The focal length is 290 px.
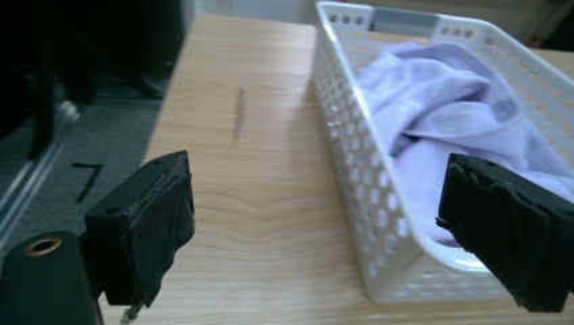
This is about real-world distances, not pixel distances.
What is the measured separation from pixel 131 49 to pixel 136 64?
0.223ft

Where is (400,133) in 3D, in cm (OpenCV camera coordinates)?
(8.9, -2.3, 23.2)

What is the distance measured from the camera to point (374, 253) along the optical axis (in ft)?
0.559

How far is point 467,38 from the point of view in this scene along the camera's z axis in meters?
0.341

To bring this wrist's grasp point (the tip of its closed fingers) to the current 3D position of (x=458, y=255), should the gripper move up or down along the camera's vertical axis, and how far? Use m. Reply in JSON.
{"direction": "down", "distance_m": 0.030}

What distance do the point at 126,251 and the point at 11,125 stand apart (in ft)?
4.114

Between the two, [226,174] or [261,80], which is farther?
[261,80]

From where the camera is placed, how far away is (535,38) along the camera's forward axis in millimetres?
1419

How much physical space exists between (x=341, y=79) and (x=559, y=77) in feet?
0.671

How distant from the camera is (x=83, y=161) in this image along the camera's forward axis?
3.360 feet

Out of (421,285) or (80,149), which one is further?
(80,149)

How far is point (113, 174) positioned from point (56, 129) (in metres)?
0.342

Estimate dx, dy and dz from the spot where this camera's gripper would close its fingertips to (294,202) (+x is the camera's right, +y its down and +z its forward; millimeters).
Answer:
(-4, 23, 111)

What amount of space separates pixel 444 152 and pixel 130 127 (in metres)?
1.215

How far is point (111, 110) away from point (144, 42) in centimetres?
32.3

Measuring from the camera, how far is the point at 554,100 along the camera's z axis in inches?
10.29

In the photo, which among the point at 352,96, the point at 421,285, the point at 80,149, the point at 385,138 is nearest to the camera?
the point at 421,285

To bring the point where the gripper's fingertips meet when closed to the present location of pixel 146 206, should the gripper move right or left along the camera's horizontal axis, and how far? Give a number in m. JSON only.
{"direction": "left", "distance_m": 0.042}

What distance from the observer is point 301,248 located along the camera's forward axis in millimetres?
199

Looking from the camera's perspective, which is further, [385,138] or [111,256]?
[385,138]

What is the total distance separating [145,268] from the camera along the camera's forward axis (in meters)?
0.067

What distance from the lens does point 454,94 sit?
9.44 inches

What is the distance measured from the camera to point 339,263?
19.5cm

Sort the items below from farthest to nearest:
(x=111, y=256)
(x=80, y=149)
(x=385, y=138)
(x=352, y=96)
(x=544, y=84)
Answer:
(x=80, y=149) → (x=544, y=84) → (x=385, y=138) → (x=352, y=96) → (x=111, y=256)

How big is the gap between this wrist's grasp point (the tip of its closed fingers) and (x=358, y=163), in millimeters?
89

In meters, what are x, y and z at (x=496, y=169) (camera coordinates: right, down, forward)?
(0.059, 0.002, 0.082)

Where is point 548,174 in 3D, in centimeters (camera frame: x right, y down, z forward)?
(22.1, 0.9, 24.6)
